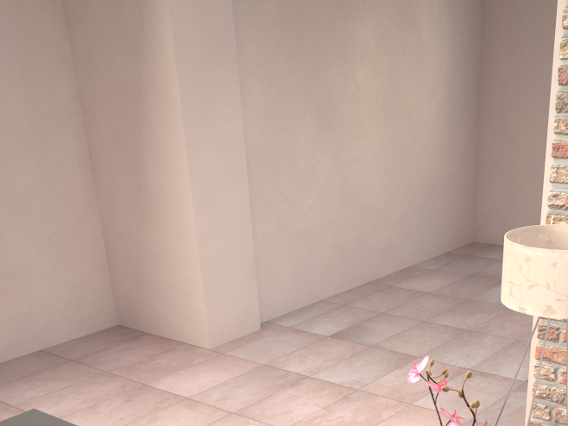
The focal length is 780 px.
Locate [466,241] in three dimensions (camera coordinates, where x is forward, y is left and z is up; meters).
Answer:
(6.19, -1.41, -0.20)

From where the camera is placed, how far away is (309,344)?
410cm

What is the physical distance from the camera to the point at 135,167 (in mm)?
4226

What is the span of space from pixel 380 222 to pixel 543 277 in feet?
9.73

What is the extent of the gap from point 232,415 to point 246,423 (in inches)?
4.5

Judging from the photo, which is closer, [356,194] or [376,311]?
[376,311]

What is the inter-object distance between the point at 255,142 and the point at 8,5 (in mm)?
1249

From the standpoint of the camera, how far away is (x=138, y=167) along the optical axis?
4.21 metres

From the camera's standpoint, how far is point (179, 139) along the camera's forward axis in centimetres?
397

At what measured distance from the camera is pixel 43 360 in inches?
161

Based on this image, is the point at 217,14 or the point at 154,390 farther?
the point at 217,14

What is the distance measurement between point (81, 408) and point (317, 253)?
6.14ft

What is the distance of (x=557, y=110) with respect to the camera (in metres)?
2.68

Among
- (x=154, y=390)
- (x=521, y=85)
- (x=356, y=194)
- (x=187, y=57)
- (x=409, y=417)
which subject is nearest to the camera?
(x=409, y=417)

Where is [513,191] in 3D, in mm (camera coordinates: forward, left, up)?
(5999, -1703, 167)

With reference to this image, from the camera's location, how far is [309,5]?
464 centimetres

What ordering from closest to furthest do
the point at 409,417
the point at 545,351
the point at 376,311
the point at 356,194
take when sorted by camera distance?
the point at 545,351, the point at 409,417, the point at 376,311, the point at 356,194

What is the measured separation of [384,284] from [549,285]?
2.87 metres

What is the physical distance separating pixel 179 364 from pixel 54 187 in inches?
44.1

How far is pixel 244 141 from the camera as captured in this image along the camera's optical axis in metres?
4.34

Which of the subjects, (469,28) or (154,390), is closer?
(154,390)

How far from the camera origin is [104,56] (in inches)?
166

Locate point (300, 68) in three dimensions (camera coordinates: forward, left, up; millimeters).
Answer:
(4624, -102, 740)
